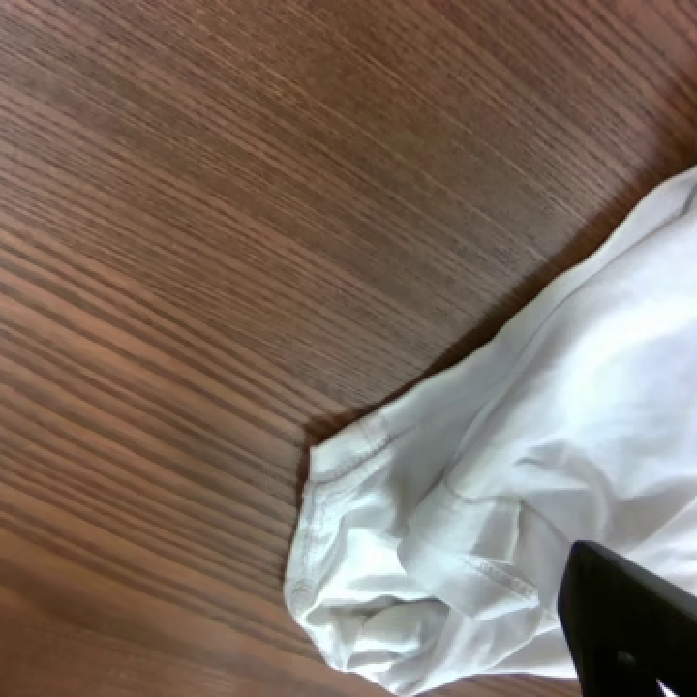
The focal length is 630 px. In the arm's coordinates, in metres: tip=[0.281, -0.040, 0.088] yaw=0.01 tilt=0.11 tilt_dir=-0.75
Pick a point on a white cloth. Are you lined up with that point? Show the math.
White cloth: pixel (651, 426)
Where the gripper would land: (233, 290)
Gap right in the image: about 0.142 m
Gap up in the image: about -0.053 m
Image right, in the arm's axes = (cos(yaw), sin(yaw)) = (cos(0.01), sin(0.01)) = (1.000, 0.010)
Image up, in the arm's axes = (-sin(yaw), cos(yaw)) = (-0.010, 1.000)
Move = gap right * image right + gap up * image up = 0.142 * (1.000, 0.010) + (-0.053) * (-0.010, 1.000) = (0.143, -0.052) m
Target = tip + move = (0.281, -0.040) + (0.143, -0.052) = (0.424, -0.092) m
Length of the move = sqrt(0.143^2 + (-0.052)^2) = 0.152 m
Lined up (within 0.02 m)? 0.152 >= 0.02, so no
